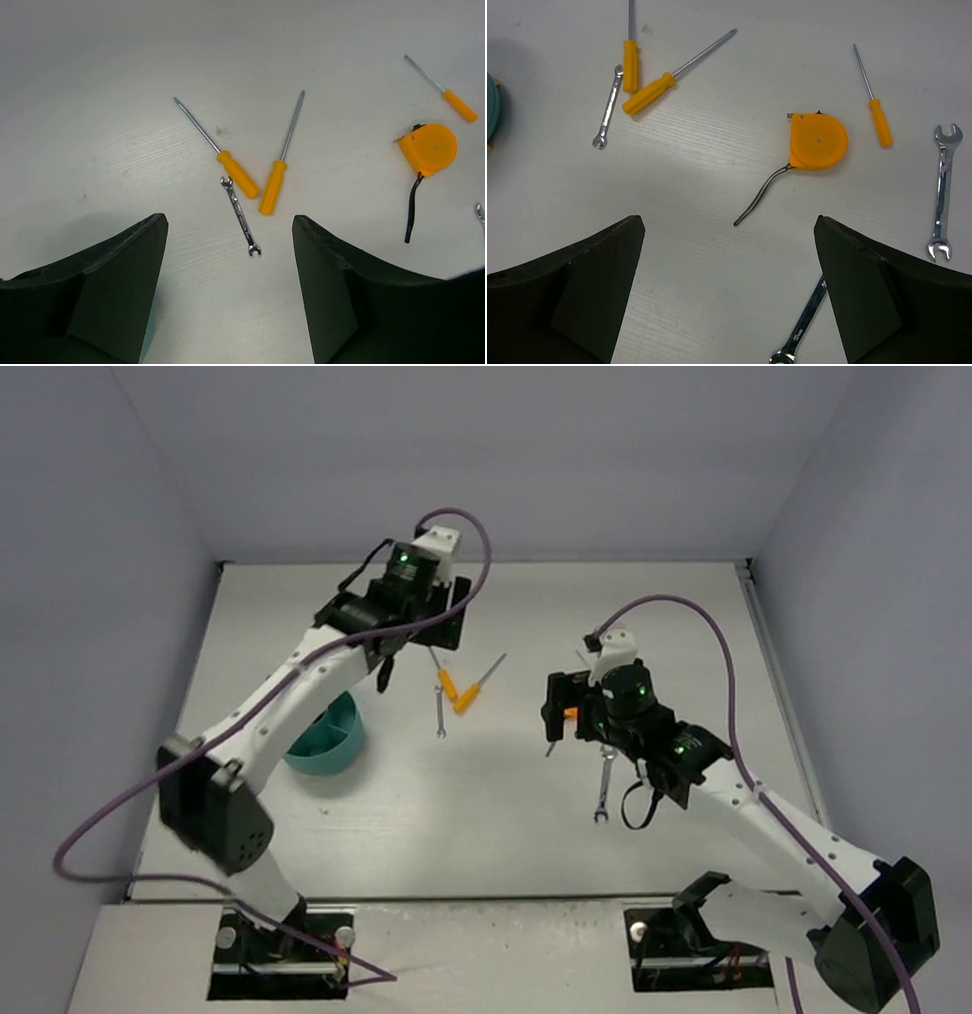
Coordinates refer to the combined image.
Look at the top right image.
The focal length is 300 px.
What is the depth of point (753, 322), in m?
0.292
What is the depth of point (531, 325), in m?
0.067
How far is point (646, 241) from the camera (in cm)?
32.4
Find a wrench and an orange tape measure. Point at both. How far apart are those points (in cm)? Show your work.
Wrench: at (942, 193), depth: about 28.5 cm
Orange tape measure: at (818, 141), depth: about 29.4 cm
Gap in the image plane: about 12.8 cm
Depth gap = 29.4 - 28.5 = 0.9 cm
Distance = sqrt(gap in the image plane^2 + depth gap^2) = sqrt(12.8^2 + 0.9^2) = 12.8 cm
